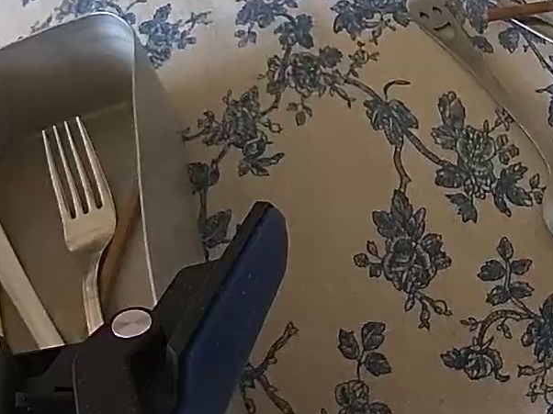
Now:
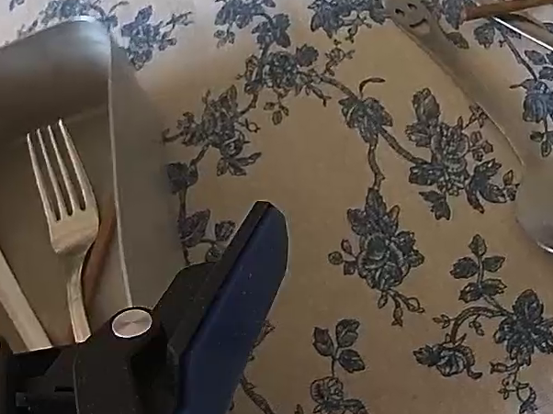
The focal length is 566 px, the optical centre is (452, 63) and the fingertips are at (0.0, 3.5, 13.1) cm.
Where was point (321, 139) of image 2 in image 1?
[346, 141]
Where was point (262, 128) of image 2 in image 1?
[285, 128]
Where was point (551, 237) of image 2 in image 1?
out of view
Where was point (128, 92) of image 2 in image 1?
[147, 90]
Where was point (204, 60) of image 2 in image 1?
[225, 59]
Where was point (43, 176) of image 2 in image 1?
[58, 173]
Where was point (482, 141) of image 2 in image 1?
[509, 145]
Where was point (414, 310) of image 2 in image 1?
[441, 313]
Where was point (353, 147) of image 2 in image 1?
[378, 149]
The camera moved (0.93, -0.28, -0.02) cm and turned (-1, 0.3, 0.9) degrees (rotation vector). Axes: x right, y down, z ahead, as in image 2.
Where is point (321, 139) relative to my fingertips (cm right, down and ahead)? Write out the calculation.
Match in image 1: (346, 141)
Lens distortion: small
Corrected for the turn = (346, 141) rotated by (1, -0.3, -0.9) degrees = (344, 133)
Disparity in x = 344 - 321 = 23 px
Pixels from centre = 344 - 452 = -108 px
Depth = (focal length * move right - pixels from centre * move ahead) / disparity = (566 * 0.93 - (-108) * (-0.02)) / 23 = (526.38 - 2.16) / 23 = 524.22 / 23 = 22.8 cm
Right of the camera = (x - centre x) * depth / focal length = (321 - 452) * 22.8 / 566 = -5.3 cm
Down from the camera = (y - centre y) * depth / focal length = (139 - 63) * 22.8 / 566 = 3.1 cm
From the fingertips = (right, down, depth) - fingertips = (-5.3, 3.1, 22.8) - (0.0, 3.5, 13.1) = (-5.3, -0.4, 9.7) cm
Is that point where the fingertips would close? no
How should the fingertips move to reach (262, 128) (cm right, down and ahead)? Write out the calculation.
Match in image 1: (285, 128)
Lens distortion: too large to triangulate
Estimated depth ≈ 22.5 cm
Right of the camera ≈ -7.9 cm
Down from the camera ≈ 2.7 cm
From the fingertips = (right, down, depth) - fingertips = (-7.9, 2.7, 22.5) - (0.0, 3.5, 13.1) = (-7.9, -0.8, 9.4) cm
Is that point where the fingertips would close? no
